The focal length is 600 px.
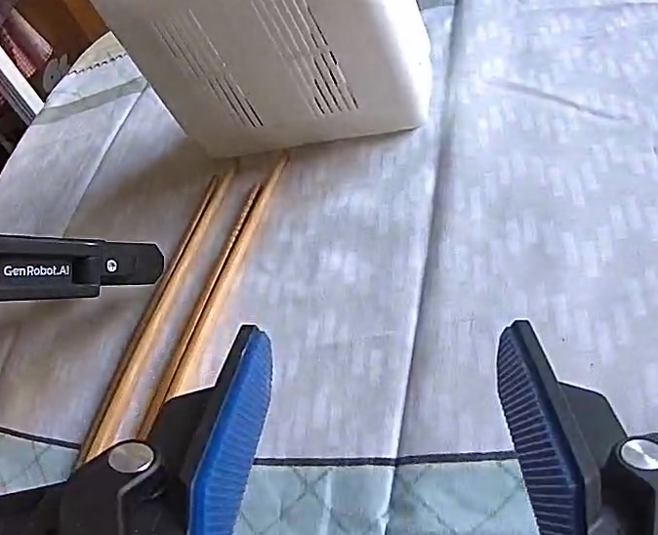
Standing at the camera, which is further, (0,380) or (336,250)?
(0,380)

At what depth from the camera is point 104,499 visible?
0.074 meters

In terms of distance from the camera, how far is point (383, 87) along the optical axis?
26.5 cm

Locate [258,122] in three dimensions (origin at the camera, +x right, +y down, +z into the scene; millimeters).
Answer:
(-37, -73, 300)

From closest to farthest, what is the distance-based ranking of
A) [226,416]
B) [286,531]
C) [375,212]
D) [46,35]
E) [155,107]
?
[226,416]
[286,531]
[375,212]
[155,107]
[46,35]

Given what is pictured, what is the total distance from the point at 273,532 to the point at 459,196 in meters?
0.153

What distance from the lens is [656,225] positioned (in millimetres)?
203

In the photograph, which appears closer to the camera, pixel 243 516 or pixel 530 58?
pixel 243 516

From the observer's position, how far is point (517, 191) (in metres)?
0.238

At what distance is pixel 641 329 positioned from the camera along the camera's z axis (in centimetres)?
18.4

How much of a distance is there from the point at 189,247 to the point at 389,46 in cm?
13.7

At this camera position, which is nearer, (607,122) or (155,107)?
(607,122)

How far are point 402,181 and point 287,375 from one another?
0.332 feet

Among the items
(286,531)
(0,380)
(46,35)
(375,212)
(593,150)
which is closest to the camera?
(286,531)

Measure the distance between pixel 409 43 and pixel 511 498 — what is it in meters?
0.195

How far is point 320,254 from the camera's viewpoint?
26.2cm

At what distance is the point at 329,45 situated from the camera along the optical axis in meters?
0.249

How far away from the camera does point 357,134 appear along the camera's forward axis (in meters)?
0.295

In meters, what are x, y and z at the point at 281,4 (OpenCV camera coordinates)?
(-0.021, -0.109, 0.234)

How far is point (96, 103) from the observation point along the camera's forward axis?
18.10 inches

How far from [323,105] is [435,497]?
184 millimetres

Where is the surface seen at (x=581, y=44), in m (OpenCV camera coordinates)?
(0.129, -0.112, 0.273)

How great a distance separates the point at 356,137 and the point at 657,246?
15.9cm
